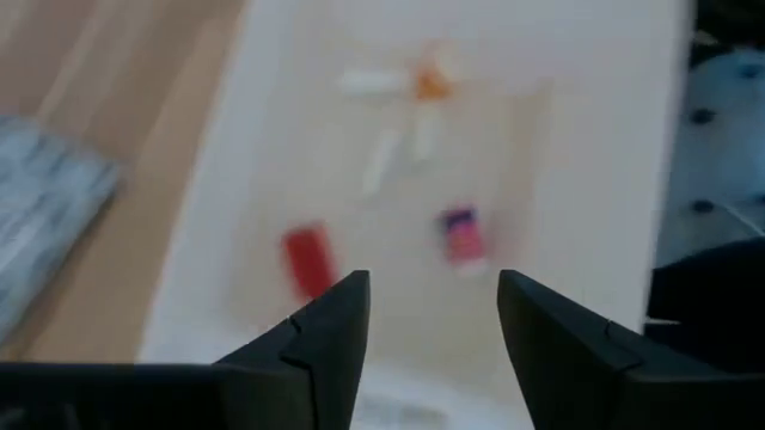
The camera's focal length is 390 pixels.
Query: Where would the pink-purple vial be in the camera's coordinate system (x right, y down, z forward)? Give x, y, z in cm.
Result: [9.2, 1.8, 48.0]
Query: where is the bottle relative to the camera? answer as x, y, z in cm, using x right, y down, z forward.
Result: [-8.2, 4.0, 40.9]
